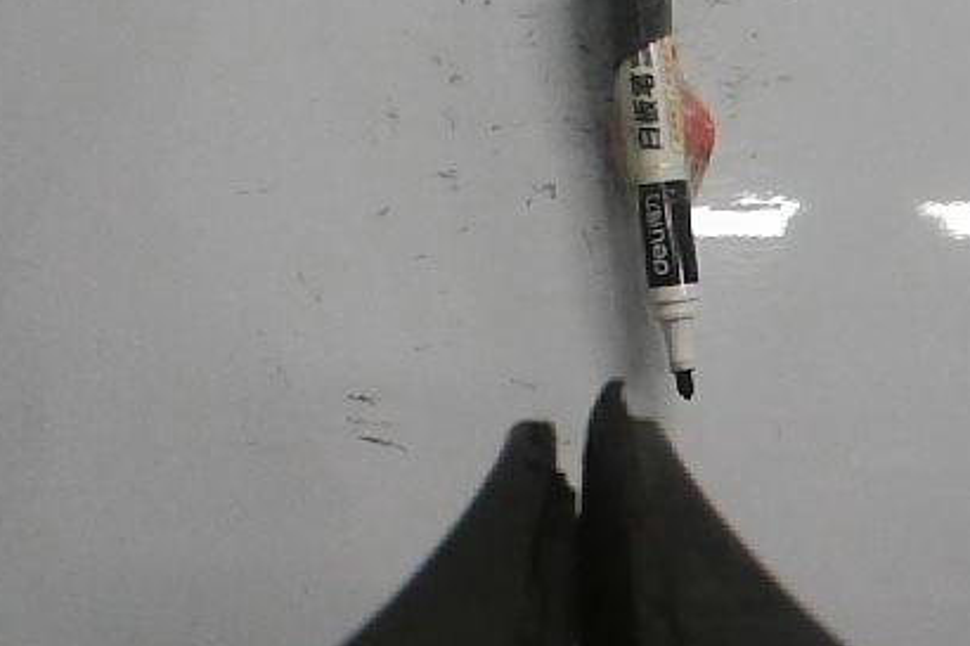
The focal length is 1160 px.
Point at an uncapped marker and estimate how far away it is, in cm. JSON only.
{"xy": [649, 150], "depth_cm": 30.1}
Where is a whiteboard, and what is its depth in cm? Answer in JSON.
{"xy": [119, 79], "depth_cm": 34.9}
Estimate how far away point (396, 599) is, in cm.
8.6
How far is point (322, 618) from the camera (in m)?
0.337
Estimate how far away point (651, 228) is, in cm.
30.2
